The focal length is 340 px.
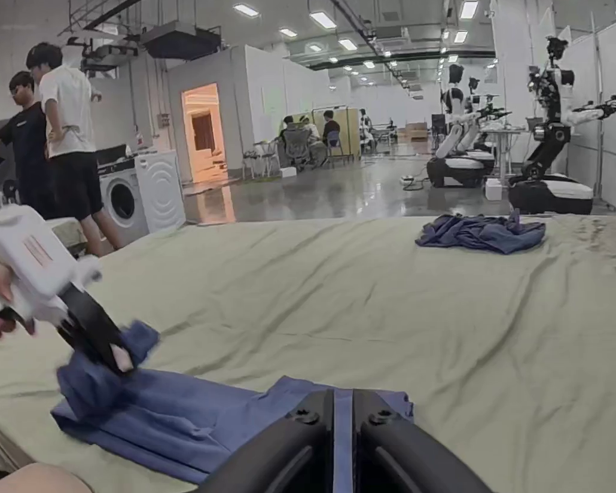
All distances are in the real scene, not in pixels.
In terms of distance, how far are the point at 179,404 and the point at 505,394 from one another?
1.375 ft

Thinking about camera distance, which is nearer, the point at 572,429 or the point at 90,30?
the point at 572,429

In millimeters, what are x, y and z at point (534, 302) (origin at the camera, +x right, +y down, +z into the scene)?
(417, 103, 531)

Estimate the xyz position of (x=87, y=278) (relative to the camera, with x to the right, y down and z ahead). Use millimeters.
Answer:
(-268, 36, 357)

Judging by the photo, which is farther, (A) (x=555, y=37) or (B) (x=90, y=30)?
(B) (x=90, y=30)

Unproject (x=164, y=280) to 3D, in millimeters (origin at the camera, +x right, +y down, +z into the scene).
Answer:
(-391, 89, 877)

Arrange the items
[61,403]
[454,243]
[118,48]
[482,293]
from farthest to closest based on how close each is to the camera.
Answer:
[118,48] → [454,243] → [482,293] → [61,403]

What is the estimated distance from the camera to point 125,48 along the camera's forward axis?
627.0cm

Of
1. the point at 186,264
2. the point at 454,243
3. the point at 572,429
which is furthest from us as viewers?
the point at 186,264

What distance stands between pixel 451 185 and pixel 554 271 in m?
3.746

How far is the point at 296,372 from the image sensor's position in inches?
18.11

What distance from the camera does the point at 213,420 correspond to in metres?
0.379

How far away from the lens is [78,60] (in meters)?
5.899

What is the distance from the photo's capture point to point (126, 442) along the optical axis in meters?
0.341

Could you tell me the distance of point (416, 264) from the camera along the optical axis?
779mm

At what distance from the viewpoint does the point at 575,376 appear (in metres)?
0.338

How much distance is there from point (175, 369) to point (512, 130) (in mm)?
4132

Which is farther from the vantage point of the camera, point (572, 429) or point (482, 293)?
point (482, 293)

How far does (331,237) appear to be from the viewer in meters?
1.053

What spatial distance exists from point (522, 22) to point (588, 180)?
3.713 metres

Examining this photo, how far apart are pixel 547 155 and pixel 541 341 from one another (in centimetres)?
251.1

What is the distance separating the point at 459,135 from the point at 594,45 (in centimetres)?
202.0

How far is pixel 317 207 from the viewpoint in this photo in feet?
13.130
